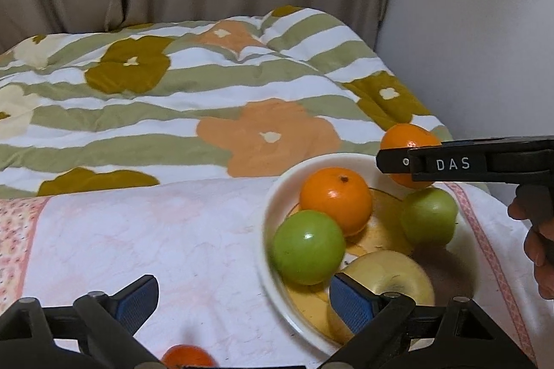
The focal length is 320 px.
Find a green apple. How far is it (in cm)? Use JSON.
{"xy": [309, 245], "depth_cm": 21.0}
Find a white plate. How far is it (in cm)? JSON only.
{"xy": [283, 197], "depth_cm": 26.5}
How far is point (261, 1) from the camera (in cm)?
107.0
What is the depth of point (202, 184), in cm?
32.1
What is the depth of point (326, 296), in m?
0.231
